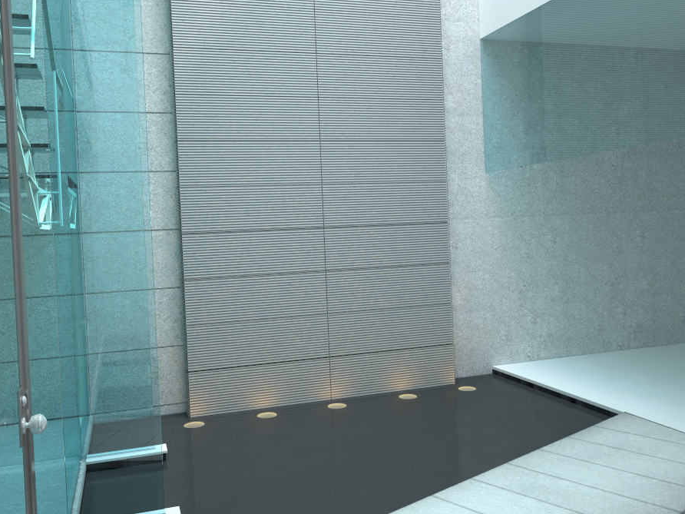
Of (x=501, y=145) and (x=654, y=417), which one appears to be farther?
(x=501, y=145)

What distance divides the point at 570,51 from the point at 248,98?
2.17 metres

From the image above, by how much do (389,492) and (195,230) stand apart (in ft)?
7.39

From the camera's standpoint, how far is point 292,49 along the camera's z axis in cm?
477

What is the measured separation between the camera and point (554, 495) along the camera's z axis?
291cm

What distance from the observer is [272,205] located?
187 inches

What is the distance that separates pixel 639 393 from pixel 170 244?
10.9 ft

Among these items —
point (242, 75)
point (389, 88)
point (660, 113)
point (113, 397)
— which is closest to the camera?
point (113, 397)

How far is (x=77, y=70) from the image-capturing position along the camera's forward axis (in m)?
2.76

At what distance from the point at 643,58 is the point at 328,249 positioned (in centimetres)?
237

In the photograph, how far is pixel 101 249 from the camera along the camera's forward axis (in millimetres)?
2807

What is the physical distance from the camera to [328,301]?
4895mm

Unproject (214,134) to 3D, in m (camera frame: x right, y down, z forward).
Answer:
(-0.87, -0.83, 4.62)

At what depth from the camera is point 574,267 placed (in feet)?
18.9

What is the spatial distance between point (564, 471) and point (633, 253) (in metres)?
3.32

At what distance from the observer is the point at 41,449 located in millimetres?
2088

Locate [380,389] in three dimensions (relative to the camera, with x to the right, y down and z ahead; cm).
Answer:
(28, 98, 504)

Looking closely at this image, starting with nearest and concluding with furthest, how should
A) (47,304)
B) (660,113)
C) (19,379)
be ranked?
(19,379) → (47,304) → (660,113)

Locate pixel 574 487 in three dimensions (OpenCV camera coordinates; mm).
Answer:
(1013, 1007, 2988)

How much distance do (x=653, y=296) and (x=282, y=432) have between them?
3.71 m

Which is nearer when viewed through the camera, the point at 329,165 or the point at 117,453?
the point at 117,453

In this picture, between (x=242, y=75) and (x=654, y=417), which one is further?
(x=242, y=75)

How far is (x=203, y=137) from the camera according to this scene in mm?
4593
